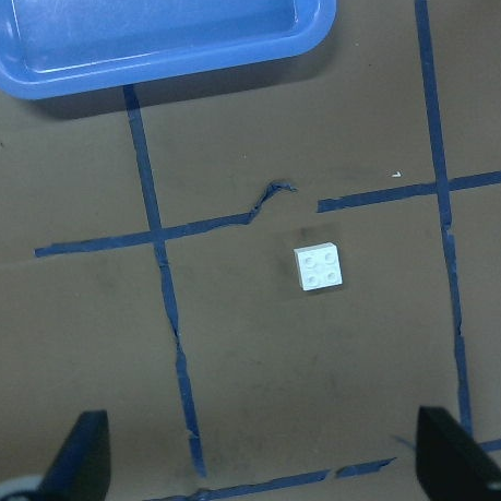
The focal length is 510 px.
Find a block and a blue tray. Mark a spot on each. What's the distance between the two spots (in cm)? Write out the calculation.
Block: pixel (315, 261), depth ≈ 40.1 cm
Blue tray: pixel (54, 36), depth ≈ 39.7 cm
Offset in the image plane ≈ 27.1 cm
Depth offset = 40.1 - 39.7 = 0.4 cm
Distance = √(offset in the image plane² + depth offset²) = √(27.1² + 0.4²) = 27.1 cm
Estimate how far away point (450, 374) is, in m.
0.439
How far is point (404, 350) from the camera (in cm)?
43.6
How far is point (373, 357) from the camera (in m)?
0.436
